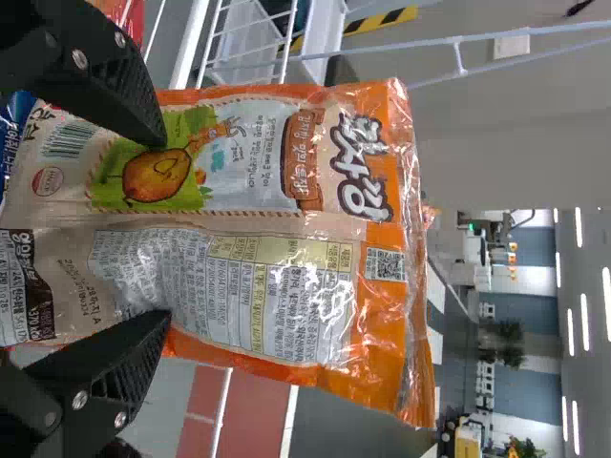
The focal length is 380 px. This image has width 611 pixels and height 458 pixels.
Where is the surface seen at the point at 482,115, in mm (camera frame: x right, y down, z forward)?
(633, -408, 1370)

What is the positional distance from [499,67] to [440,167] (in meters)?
0.442

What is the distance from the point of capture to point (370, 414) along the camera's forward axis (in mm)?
3620

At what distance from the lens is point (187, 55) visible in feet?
0.980

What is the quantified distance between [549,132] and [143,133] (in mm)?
1494

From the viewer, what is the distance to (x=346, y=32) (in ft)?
6.034

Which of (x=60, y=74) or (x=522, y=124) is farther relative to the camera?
(x=522, y=124)

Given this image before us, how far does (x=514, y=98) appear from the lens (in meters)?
1.319

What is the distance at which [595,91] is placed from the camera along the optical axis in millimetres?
1198

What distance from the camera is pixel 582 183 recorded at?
147.4 cm

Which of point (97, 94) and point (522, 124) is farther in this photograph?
point (522, 124)

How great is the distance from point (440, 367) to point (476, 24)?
20.326 ft

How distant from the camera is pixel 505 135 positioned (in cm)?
137.1

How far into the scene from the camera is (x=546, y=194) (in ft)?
5.216

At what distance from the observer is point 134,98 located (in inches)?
5.54

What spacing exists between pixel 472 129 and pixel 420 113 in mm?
208

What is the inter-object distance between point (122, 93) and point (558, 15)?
1.691 meters

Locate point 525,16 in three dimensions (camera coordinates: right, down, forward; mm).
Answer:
(812, -793, 1401)

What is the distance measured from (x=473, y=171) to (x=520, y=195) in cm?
26.3

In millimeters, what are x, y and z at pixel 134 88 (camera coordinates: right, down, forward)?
(-66, -52, 140)
